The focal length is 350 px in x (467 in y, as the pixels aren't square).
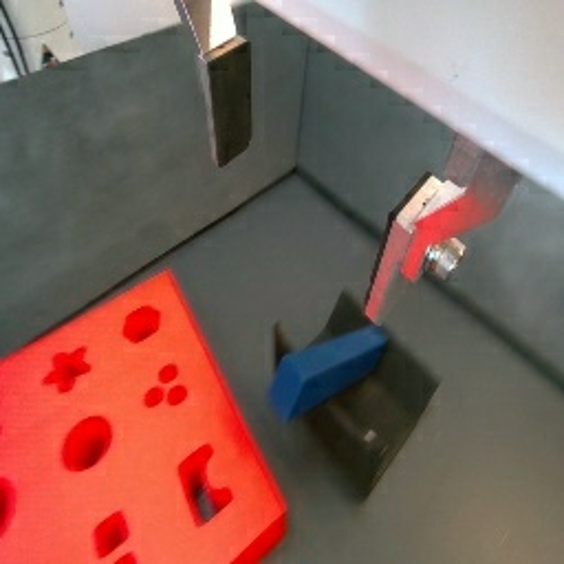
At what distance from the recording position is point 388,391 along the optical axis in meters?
0.347

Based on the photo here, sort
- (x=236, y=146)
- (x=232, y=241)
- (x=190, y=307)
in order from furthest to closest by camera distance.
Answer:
(x=232, y=241) > (x=190, y=307) > (x=236, y=146)

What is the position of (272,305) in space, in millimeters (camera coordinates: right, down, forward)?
(-4, 19, 421)

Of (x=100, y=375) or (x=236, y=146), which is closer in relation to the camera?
(x=236, y=146)

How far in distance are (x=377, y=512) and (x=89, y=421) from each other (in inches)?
10.03

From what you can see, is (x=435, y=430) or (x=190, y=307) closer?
(x=435, y=430)

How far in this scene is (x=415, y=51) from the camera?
68 mm

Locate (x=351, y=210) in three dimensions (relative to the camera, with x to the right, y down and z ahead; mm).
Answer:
(112, -81, 506)

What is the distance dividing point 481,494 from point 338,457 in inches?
5.07

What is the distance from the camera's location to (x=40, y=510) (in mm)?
251

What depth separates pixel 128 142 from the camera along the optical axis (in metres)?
0.440

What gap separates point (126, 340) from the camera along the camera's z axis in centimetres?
33.3

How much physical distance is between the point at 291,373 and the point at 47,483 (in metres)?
0.200

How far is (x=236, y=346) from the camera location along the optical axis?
0.389 meters

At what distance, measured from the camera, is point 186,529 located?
0.244 m

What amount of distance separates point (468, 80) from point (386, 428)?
30.5 centimetres

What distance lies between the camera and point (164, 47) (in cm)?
46.3

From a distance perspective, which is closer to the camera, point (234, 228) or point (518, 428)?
point (518, 428)

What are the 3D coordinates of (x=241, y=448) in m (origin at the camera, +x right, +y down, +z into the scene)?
(-0.027, 0.098, 0.275)

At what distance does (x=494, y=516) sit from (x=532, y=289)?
194 mm

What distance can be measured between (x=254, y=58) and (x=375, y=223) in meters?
0.267

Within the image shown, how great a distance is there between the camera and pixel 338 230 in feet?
1.621

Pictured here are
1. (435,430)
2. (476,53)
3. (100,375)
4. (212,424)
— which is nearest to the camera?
(476,53)
